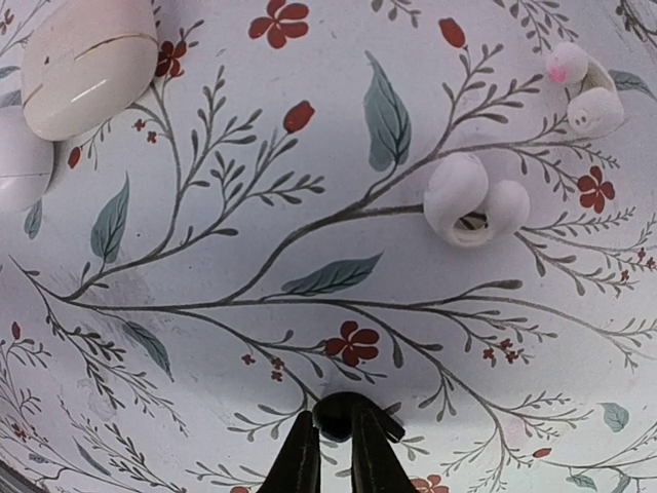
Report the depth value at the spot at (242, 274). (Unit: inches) 3.9
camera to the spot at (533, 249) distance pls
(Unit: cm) 8.9
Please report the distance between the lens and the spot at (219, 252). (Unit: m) 0.099
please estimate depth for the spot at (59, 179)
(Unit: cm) 10.2
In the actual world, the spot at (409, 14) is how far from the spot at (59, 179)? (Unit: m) 0.130
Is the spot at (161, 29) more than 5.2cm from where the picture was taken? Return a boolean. True
